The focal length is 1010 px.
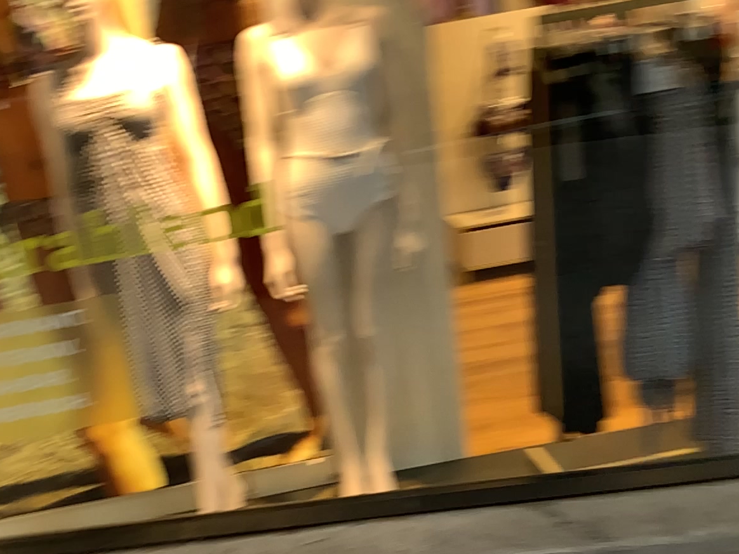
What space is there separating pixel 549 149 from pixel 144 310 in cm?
122

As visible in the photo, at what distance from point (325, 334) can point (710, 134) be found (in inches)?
48.9

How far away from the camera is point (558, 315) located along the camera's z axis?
296cm

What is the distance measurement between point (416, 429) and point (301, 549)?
1989 millimetres

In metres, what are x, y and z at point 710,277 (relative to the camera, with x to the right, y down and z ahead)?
(1.01, 0.01, 3.12)

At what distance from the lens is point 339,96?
2.93m

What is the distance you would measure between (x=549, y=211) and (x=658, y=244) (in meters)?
0.32

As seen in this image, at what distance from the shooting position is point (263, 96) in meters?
2.76

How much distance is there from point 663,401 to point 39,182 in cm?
202

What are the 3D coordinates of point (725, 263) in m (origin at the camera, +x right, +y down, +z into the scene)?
(1.04, -0.04, 3.10)

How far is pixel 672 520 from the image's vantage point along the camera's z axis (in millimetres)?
2632

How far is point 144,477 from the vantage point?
2.78 meters

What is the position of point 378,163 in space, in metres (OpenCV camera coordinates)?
(0.02, -0.35, 3.15)

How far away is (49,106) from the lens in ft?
8.66

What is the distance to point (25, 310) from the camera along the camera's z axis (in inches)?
99.1

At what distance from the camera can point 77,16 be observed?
9.18 ft

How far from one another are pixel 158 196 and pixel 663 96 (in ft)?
4.59

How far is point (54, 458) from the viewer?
3.13m
